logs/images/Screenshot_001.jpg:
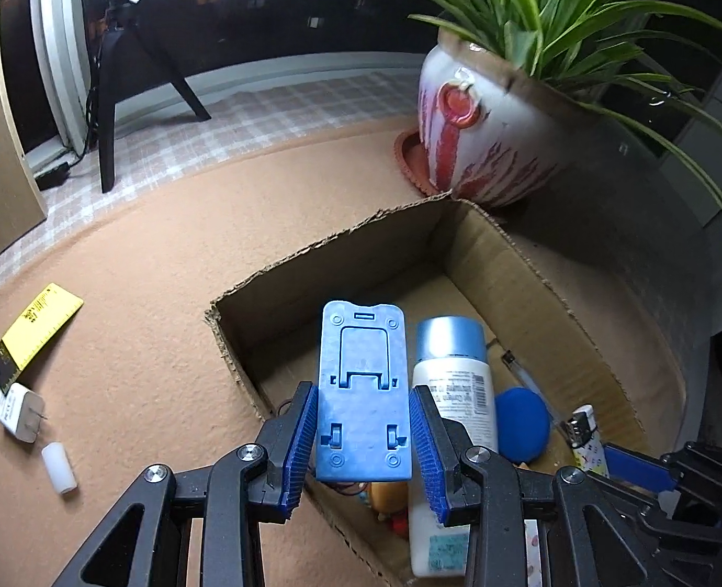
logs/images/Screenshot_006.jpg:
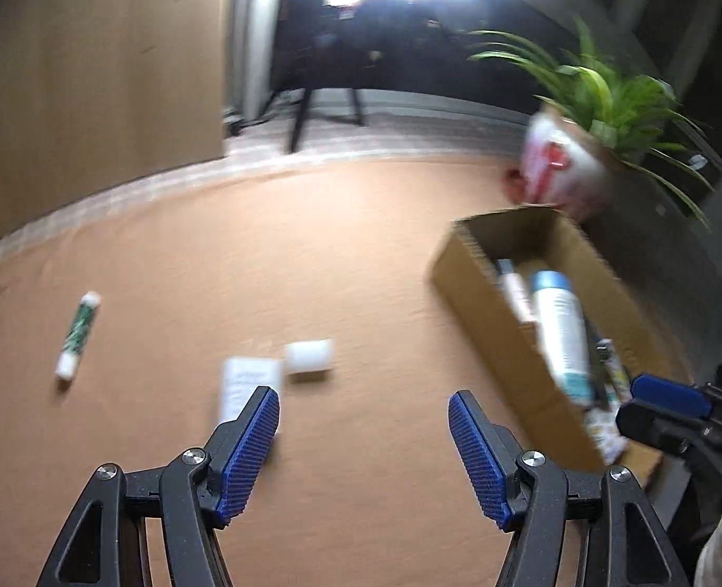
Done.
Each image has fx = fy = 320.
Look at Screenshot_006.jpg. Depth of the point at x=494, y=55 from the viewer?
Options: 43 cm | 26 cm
26 cm
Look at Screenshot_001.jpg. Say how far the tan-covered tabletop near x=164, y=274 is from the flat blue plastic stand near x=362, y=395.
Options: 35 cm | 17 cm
17 cm
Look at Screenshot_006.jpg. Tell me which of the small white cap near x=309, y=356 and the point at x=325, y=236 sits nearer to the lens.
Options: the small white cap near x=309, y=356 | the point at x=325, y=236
the small white cap near x=309, y=356
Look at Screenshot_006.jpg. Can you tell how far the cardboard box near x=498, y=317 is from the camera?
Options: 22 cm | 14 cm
22 cm
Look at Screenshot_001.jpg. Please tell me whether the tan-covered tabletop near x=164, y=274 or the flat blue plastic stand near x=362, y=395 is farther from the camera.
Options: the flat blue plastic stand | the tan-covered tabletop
the tan-covered tabletop
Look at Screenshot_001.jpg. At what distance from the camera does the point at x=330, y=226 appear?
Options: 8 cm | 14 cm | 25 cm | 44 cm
25 cm
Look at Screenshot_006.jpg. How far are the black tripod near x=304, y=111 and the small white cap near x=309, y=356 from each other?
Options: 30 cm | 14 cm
30 cm
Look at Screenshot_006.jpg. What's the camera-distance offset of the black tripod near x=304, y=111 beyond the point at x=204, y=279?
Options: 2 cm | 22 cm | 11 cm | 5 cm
11 cm
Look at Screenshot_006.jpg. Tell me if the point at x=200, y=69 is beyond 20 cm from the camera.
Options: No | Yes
Yes
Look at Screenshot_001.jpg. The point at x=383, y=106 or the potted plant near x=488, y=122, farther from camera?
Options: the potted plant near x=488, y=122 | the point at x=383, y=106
the point at x=383, y=106
